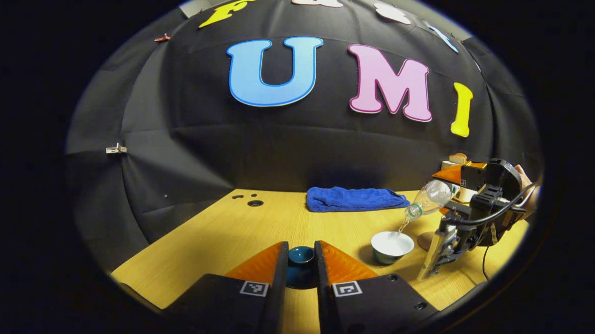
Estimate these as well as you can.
depth at the bench located at (238, 232):
32.0 centimeters
farther object (the blue towel located at (354, 198) | the teacup lid located at (300, 257)):
the blue towel
Distance (the open teacup located at (392, 246), the bench located at (238, 232)):
32.5 centimeters
point (328, 188) distance from viewpoint:
60.0 centimeters
point (296, 92) camera range:
44.7 centimeters
depth to the open teacup located at (392, 246):
21.5 centimeters
point (234, 120) depth:
49.1 centimeters
closest to lens, point (292, 245) or point (275, 193):
point (292, 245)
